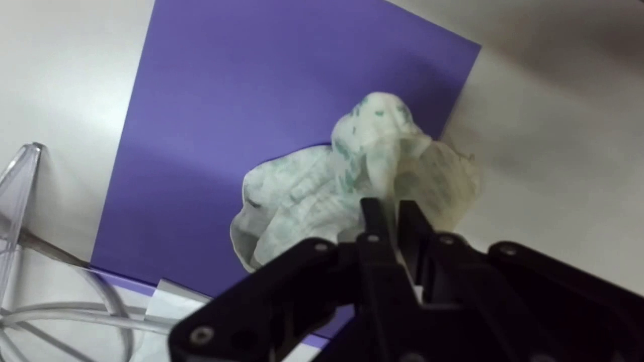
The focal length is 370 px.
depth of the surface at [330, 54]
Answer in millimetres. 305
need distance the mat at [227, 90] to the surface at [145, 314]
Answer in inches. 9.2
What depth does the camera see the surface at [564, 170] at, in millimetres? 337
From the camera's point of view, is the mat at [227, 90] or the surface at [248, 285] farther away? mat at [227, 90]
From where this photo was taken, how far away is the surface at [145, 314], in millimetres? 361
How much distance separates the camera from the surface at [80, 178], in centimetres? 32.7
